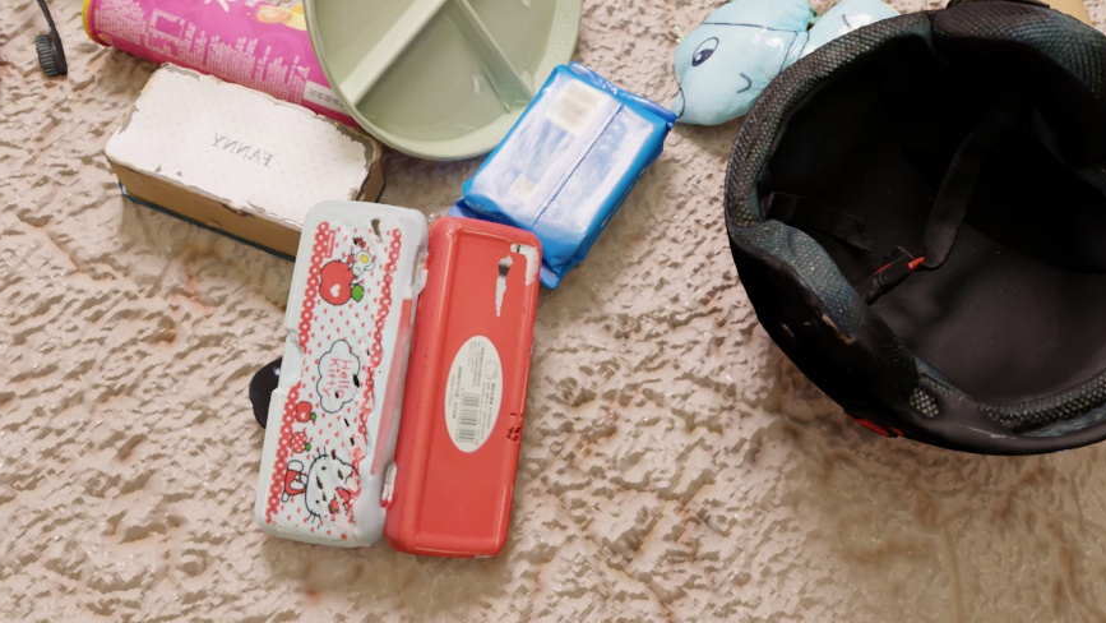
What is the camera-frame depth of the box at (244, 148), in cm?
77.6
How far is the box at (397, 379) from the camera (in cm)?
69.8
